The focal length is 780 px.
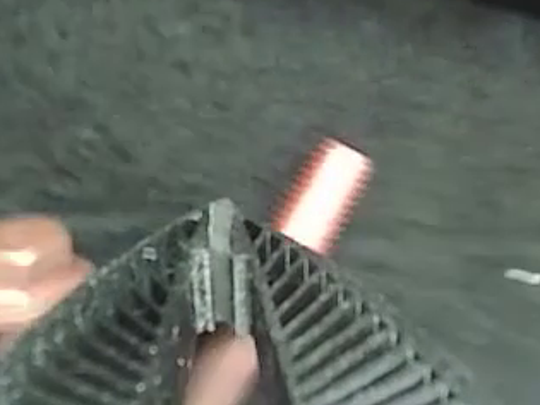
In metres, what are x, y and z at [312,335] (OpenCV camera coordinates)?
(0.005, 0.017, 0.101)

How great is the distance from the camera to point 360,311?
10.4cm

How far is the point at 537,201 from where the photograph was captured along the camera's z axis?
0.18 meters

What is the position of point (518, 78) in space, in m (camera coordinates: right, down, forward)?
(0.054, -0.027, 0.166)

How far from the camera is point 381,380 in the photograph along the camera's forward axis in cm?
9.3

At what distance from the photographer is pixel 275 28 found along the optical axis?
15.5cm

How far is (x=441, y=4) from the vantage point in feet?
0.52

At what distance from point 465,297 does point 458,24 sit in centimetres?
6.3

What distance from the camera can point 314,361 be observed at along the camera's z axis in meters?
0.10

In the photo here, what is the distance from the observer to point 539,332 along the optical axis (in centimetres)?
18.7

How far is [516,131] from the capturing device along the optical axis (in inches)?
6.69

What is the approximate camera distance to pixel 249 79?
158mm

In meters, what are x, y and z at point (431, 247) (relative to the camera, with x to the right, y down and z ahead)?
(0.036, 0.010, 0.176)
